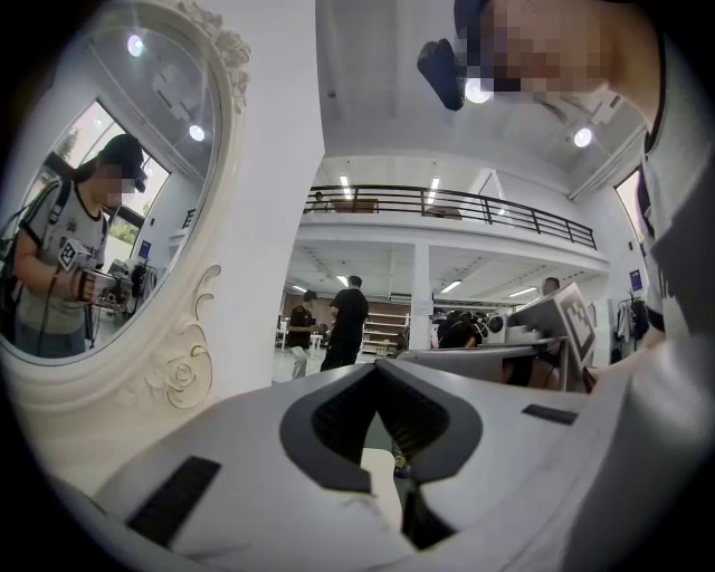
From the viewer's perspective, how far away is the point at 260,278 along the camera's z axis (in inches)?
18.77

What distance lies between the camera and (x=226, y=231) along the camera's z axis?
319mm

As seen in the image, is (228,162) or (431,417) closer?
(431,417)

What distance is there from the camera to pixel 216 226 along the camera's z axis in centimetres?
27.5

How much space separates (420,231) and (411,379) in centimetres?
275.3

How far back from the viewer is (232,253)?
350mm

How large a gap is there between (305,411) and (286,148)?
2.418 ft

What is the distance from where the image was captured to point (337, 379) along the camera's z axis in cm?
8.4

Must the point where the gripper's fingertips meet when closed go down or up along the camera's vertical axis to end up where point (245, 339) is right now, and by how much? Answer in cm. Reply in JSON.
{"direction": "down", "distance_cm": 10.3}

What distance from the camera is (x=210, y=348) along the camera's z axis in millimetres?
283

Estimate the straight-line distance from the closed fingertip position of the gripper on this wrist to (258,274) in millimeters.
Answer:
484

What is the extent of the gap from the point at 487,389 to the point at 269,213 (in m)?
0.615

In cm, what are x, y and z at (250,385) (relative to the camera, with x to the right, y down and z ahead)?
(-34.1, 31.3, 41.1)

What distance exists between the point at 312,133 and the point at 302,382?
3.305 ft

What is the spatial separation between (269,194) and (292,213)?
0.173m

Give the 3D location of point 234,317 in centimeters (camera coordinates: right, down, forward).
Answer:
(-32.8, 8.7, 36.5)

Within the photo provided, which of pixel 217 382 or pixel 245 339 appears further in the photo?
pixel 245 339

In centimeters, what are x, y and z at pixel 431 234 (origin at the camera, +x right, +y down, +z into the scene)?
(109.6, -79.0, 251.2)

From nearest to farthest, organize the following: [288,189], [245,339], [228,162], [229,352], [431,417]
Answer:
1. [431,417]
2. [228,162]
3. [229,352]
4. [245,339]
5. [288,189]

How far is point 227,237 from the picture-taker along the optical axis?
0.325 meters

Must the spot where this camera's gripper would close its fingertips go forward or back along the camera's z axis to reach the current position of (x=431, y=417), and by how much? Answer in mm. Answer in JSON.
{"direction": "back", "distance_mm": 49}

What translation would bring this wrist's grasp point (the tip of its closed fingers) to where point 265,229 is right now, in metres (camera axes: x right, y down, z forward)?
(-0.313, -0.223, 0.361)

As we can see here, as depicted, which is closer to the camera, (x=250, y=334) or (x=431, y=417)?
(x=431, y=417)

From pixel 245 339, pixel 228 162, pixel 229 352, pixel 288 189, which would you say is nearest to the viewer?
pixel 228 162

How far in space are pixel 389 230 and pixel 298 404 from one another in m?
2.718

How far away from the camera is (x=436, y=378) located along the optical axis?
8.0 centimetres

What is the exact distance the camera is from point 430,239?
2.498 m
